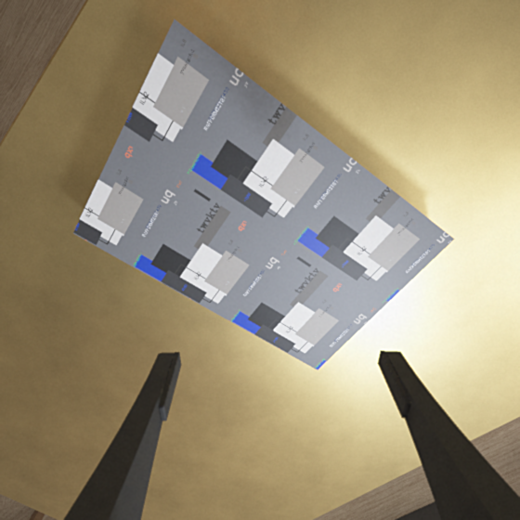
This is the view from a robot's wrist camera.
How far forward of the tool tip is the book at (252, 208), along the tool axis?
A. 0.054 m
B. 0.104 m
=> B
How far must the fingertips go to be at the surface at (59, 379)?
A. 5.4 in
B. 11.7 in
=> B
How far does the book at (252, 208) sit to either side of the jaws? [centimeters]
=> Left by 1.2 cm
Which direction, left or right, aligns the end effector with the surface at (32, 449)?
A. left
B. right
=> A
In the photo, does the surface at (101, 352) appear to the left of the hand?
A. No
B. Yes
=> B
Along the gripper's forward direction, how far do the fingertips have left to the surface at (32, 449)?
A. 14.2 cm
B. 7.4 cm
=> A
